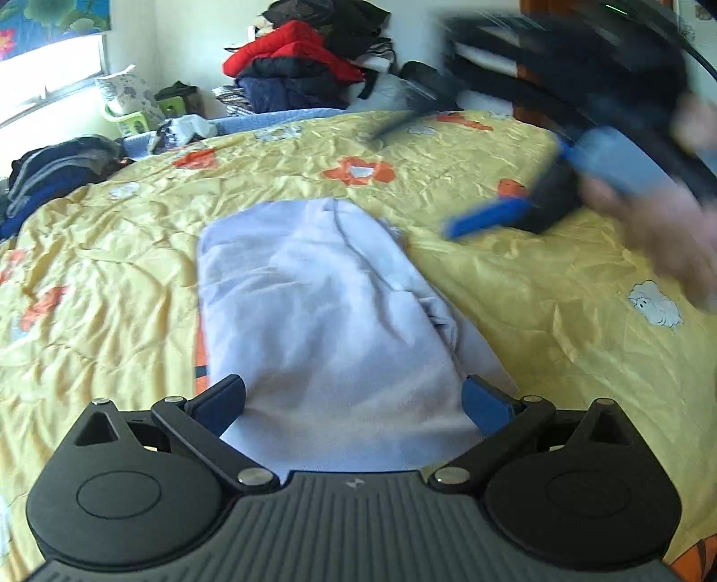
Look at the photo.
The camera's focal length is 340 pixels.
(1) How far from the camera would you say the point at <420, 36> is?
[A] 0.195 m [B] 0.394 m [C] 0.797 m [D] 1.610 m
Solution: [D]
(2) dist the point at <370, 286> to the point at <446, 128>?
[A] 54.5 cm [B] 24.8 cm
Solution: [A]
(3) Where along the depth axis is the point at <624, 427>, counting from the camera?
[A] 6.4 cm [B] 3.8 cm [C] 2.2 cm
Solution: [A]
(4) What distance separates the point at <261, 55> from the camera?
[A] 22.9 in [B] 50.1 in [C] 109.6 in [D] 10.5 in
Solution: [B]
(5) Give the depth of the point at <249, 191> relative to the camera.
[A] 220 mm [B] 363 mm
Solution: [B]
